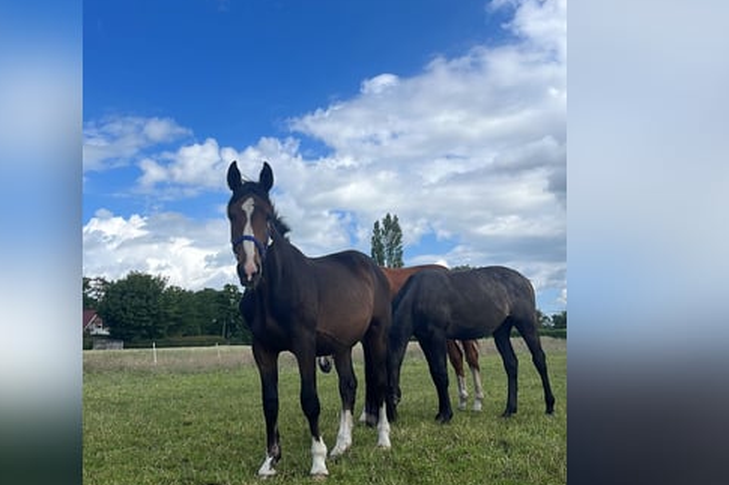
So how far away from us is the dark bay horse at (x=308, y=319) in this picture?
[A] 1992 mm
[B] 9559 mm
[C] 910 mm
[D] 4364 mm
D
